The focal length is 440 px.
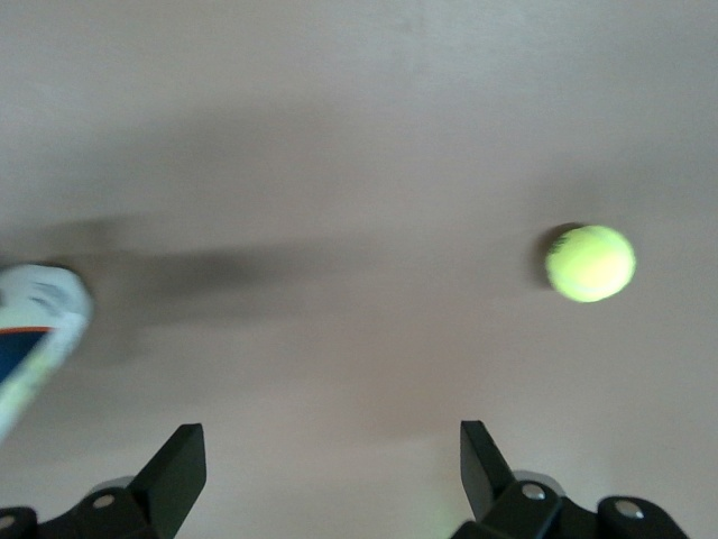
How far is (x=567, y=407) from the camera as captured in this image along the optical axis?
0.49 metres

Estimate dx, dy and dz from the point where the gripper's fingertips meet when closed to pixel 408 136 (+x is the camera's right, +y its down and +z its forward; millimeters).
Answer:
(50, -172, 197)

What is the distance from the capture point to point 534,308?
438mm

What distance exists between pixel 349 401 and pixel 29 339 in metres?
0.29

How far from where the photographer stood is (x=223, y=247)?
1.277 ft

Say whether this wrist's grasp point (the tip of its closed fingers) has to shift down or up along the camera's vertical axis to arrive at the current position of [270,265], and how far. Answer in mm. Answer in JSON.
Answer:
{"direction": "up", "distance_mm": 65}

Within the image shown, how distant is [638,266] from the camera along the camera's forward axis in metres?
0.43

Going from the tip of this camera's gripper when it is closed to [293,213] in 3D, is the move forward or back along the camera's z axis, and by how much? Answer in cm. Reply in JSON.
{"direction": "forward", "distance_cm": 21.8}

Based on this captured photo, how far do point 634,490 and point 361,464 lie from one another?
0.36m

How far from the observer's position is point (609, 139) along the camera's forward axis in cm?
37.3

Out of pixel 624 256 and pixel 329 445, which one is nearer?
pixel 624 256

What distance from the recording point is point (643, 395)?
1.622ft

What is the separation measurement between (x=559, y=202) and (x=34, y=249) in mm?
471

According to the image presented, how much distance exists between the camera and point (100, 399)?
1.464 feet

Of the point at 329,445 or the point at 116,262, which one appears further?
the point at 329,445

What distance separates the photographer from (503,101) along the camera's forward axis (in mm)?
355

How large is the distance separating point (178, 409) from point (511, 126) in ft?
1.40

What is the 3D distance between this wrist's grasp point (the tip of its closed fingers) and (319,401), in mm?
314

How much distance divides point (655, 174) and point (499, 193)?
0.472 feet

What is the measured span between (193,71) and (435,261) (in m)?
0.26

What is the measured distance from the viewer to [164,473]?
0.12m

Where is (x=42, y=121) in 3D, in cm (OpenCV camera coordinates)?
(-25.1, -11.7, 33.8)

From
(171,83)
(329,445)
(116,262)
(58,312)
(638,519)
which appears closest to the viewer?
(638,519)

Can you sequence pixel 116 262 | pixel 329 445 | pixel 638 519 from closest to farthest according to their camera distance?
pixel 638 519 < pixel 116 262 < pixel 329 445

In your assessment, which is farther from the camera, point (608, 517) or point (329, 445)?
point (329, 445)

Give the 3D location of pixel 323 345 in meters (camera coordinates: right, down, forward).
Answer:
(-0.038, 0.074, 0.437)

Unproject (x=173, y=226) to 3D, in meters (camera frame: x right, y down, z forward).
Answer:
(-0.165, -0.039, 0.378)
